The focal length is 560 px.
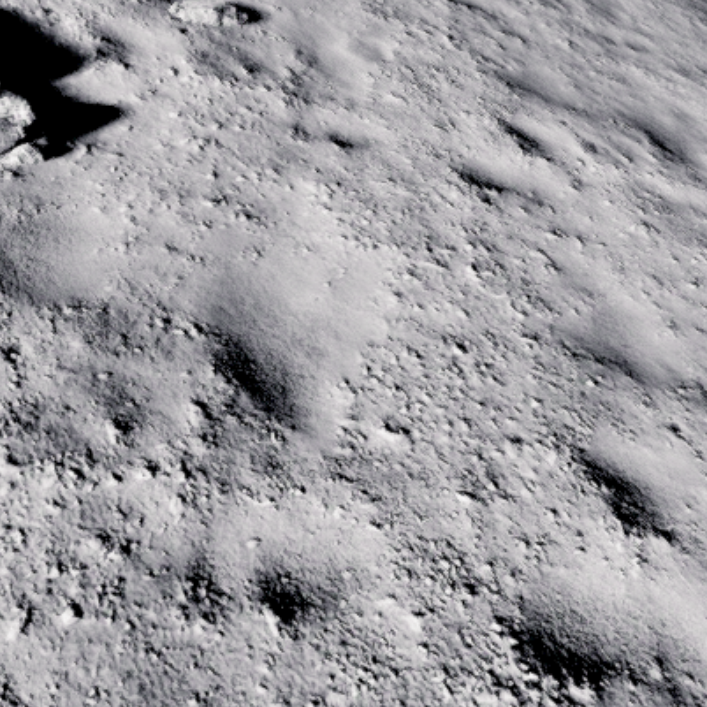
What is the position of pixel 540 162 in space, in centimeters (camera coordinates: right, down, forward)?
(197, -197, 576)

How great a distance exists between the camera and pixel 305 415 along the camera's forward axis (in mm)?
3387

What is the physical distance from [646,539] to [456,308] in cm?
199

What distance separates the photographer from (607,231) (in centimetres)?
512

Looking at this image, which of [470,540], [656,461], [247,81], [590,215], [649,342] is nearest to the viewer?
[470,540]

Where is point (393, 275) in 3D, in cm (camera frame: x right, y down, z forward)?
(32, -58, 427)

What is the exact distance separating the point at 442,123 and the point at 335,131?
1182 mm

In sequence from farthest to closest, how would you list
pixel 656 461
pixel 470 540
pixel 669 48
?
pixel 669 48 → pixel 656 461 → pixel 470 540

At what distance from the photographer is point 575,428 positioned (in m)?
3.48

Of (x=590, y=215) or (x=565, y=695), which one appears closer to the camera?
(x=565, y=695)

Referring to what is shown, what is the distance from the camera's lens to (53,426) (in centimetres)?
317

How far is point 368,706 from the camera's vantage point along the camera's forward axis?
2.41m

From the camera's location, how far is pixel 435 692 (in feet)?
8.04

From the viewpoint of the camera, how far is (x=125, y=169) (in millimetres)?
4676

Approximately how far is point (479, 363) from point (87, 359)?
7.90 ft

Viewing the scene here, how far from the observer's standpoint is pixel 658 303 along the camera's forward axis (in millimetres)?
4488

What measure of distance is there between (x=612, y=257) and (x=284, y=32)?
4.36 m

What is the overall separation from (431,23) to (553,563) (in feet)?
22.7

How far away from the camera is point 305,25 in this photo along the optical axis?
6.68 metres

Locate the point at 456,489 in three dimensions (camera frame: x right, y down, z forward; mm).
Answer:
(599, 783, 3127)

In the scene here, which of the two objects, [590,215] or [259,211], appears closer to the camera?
[259,211]

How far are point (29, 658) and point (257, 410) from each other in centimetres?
154

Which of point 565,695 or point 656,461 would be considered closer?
point 565,695
